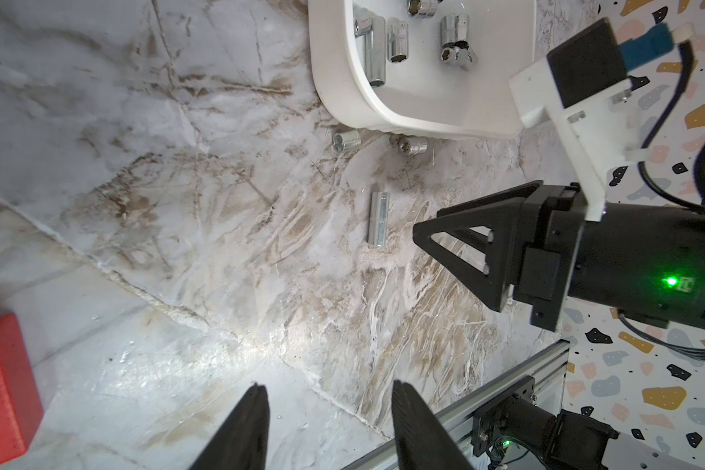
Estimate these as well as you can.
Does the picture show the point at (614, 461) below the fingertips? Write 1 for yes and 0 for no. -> 1
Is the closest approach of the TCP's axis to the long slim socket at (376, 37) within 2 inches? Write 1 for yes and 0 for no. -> 0
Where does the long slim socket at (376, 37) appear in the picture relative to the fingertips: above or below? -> above
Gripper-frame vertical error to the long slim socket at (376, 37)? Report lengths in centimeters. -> 12.6 up
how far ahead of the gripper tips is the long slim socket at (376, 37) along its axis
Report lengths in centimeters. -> 22.2
